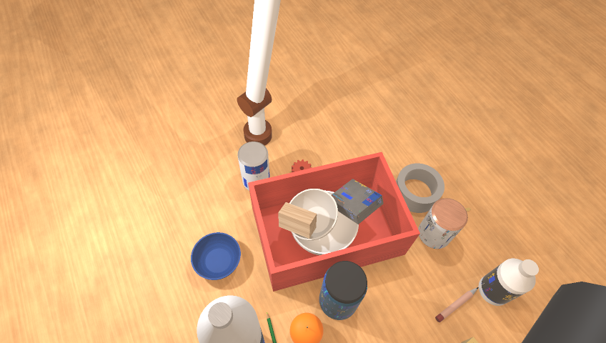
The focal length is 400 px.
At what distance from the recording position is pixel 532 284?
0.750 meters

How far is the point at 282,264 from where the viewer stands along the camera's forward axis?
34.27 inches

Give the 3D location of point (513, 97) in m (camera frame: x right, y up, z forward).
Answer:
(0.599, 0.210, 1.149)

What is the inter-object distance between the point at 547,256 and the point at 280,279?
1.967ft

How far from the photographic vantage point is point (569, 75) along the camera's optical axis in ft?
3.947

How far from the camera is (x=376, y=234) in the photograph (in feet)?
2.998

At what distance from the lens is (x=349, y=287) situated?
71.0 centimetres

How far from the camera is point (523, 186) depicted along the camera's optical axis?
3.264ft

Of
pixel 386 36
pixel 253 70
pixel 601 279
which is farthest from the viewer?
pixel 386 36

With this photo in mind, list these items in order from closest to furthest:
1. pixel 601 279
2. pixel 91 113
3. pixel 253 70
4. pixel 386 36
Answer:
pixel 253 70, pixel 601 279, pixel 91 113, pixel 386 36

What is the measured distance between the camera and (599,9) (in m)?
1.373

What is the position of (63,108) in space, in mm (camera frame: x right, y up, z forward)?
(-638, 169, 1078)

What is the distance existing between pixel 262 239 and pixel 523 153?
0.726 m

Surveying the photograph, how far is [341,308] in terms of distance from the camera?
28.62 inches

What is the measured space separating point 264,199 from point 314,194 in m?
0.115

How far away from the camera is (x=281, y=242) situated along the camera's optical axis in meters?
0.896

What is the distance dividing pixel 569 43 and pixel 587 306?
1.253 m

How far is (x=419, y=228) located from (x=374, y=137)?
275mm

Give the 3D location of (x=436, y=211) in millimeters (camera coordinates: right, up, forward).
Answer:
(275, -83, 828)

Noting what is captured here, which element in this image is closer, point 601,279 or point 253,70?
point 253,70

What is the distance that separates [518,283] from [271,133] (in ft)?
2.092
